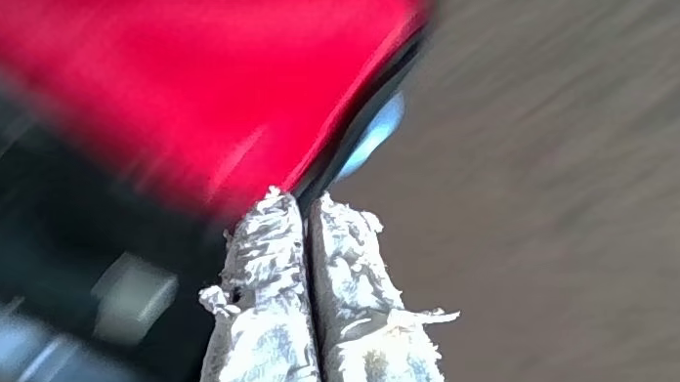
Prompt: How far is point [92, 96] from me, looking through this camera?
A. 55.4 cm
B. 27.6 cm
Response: B

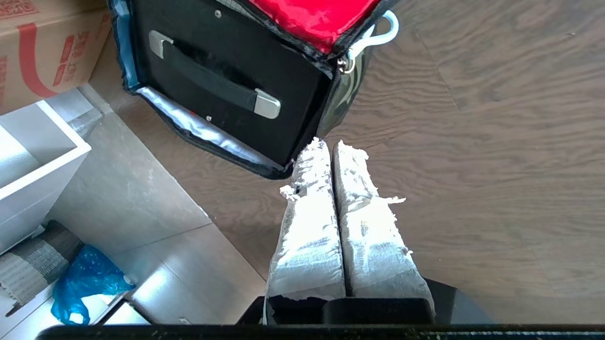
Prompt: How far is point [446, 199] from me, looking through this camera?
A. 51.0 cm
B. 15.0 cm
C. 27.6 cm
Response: A

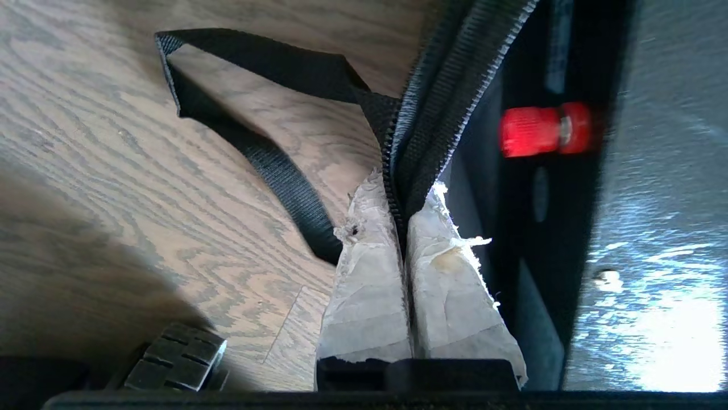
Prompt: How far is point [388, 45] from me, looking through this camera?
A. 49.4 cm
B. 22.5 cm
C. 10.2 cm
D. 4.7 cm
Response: B

